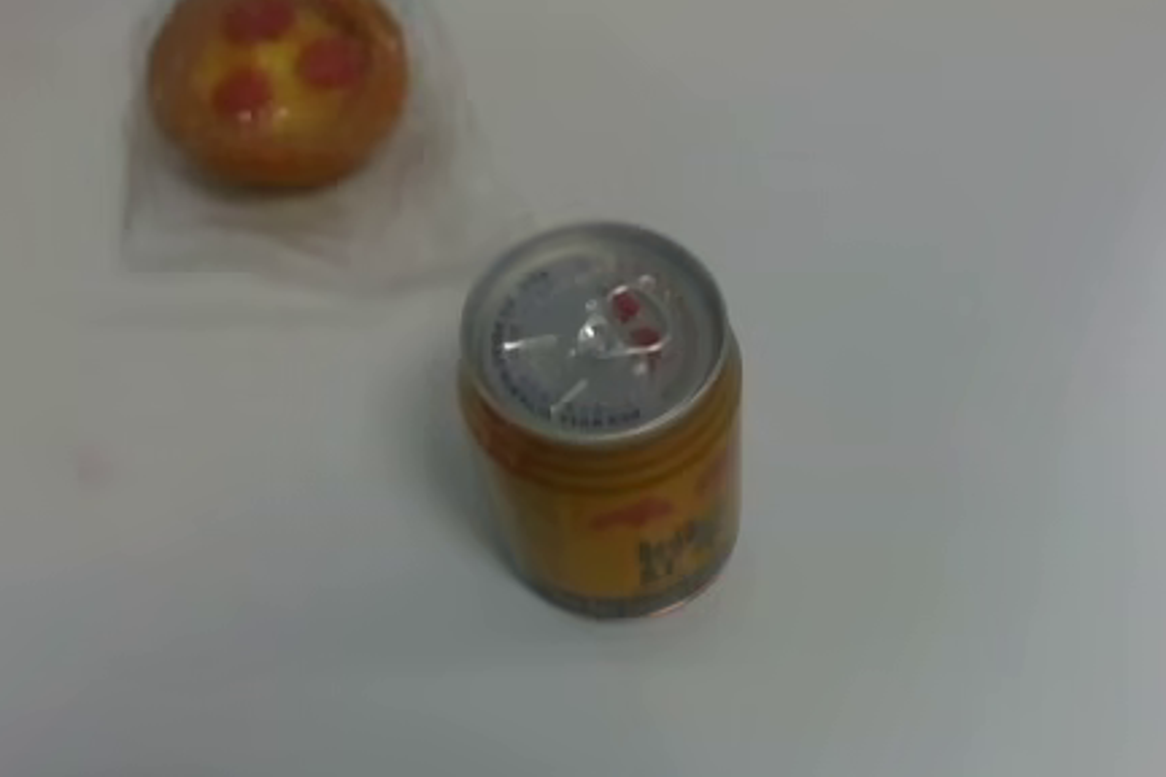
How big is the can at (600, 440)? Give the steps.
Actual size ≈ 10.0 cm
Endpoints: (600, 225), (600, 616)
Apparent size = 616 − 225 = 391 px
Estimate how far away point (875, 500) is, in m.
0.443
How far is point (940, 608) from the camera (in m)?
0.429
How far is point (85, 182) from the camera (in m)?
0.482
